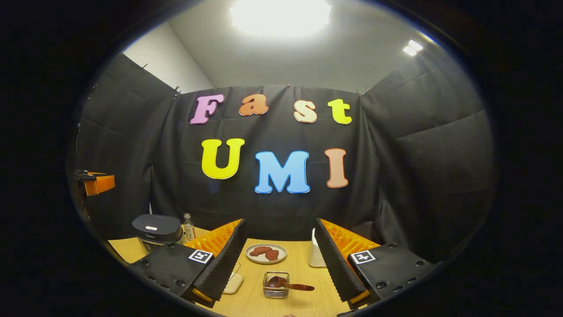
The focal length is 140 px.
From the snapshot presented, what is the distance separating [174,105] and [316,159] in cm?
141.3

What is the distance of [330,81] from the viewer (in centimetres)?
216.9

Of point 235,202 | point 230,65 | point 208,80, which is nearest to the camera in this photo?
point 235,202

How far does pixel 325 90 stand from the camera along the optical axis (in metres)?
1.123

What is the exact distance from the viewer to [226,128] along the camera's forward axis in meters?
0.971

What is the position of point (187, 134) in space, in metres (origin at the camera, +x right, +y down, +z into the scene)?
(-0.774, -0.238, 0.934)

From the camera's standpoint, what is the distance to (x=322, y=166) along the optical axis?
0.924m

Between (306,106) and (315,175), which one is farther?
(306,106)

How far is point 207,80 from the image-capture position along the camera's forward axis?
2.235 meters

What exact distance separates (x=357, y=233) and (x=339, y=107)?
45.14 inches

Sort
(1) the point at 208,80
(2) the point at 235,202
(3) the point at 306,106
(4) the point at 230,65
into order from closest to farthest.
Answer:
(2) the point at 235,202
(3) the point at 306,106
(4) the point at 230,65
(1) the point at 208,80

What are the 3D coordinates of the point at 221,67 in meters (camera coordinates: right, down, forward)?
(-1.194, -2.050, 1.953)

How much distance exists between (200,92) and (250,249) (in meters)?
1.491

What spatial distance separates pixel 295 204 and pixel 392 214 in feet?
2.200

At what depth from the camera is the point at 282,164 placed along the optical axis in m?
0.918

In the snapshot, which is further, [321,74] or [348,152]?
[321,74]

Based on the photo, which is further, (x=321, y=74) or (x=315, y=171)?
(x=321, y=74)

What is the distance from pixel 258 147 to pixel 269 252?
735mm

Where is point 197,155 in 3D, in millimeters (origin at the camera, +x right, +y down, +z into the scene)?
(-638, -43, 910)

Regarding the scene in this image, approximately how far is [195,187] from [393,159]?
1421 mm

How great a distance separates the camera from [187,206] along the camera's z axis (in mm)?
832

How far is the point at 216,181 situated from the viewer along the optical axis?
88.4 cm

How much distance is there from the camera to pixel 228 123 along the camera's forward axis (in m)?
0.981
